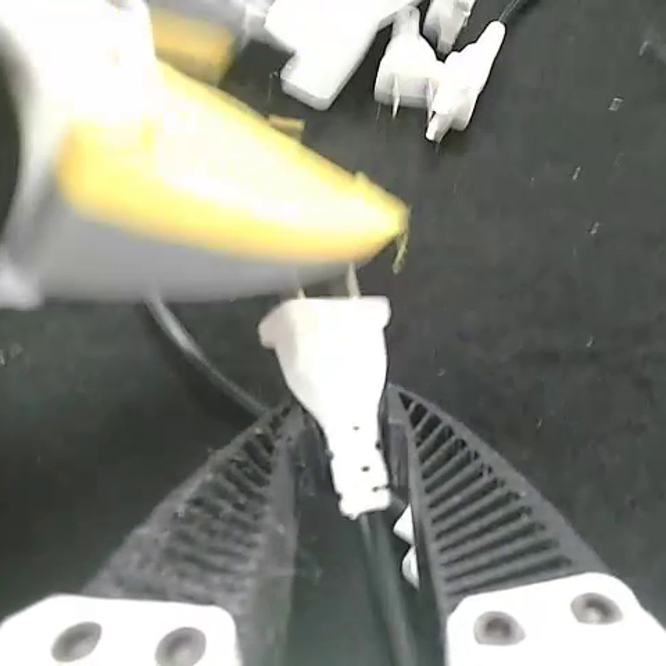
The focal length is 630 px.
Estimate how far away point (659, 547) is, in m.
0.20
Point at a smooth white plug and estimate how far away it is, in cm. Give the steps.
Pixel: (461, 79)
Edges: (441, 71), (482, 88)
Apparent size = √((482 − 441)² + (88 − 71)²) = 44 px
Real size ≈ 1.6 cm
Depth = focal length × real size ÷ apparent size = 630 × 1.6 ÷ 44 = 22.9 cm
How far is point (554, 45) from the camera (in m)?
0.27
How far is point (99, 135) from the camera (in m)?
0.08
